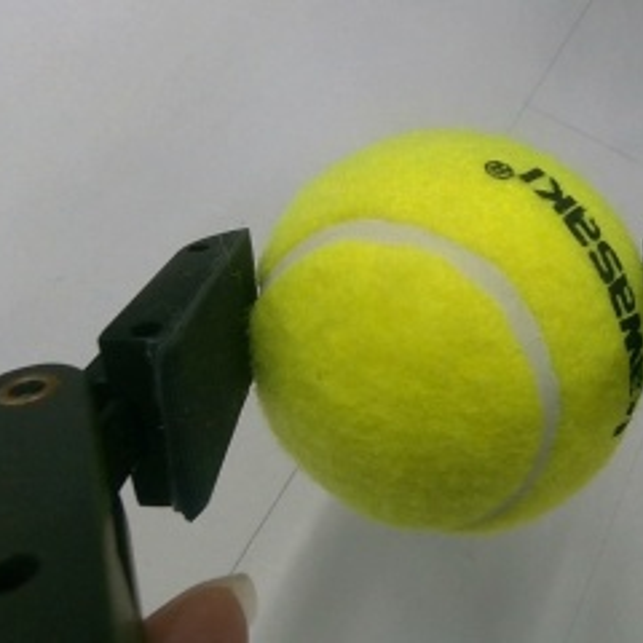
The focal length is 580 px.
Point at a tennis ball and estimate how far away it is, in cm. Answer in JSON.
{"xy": [451, 314], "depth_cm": 8.3}
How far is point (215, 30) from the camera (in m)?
0.240
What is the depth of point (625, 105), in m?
0.249
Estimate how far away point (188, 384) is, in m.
0.079
